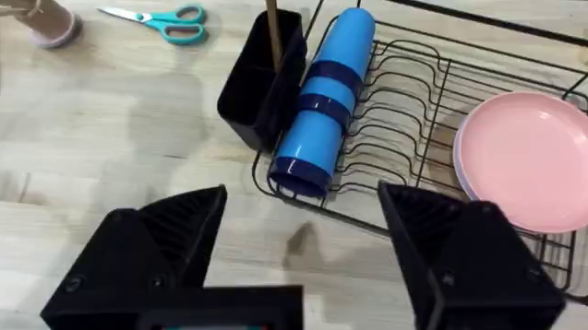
Q: The pale desk at (x=119, y=119) or the pink plate at (x=524, y=160): which one is farther away from the camera?
A: pale desk
Q: Which is further into the scene, the rack at (x=414, y=87) or the black cup at (x=261, y=77)?
A: rack
Q: Determine the distance from the spot at (x=382, y=293) to the rack at (x=414, y=87). Give it in cm. Leave out the unit.
A: 29.7
Q: depth of the blue cylinder at (x=327, y=100)
Give it in cm. Leave out the unit.
A: 40.6
Q: Does the spot at (x=184, y=21) lie farther from the camera than the spot at (x=345, y=132)? Write 1 for yes and 0 for no.
A: 1
Q: Does the gap between the lens and the spot at (x=351, y=103) exceed 30 centimeters? Write 1 for yes and 0 for no.
A: 1
Q: What depth would a depth sensor at the camera report for the spot at (x=549, y=91)? Give it in cm. Leave out the unit.
A: 48.5
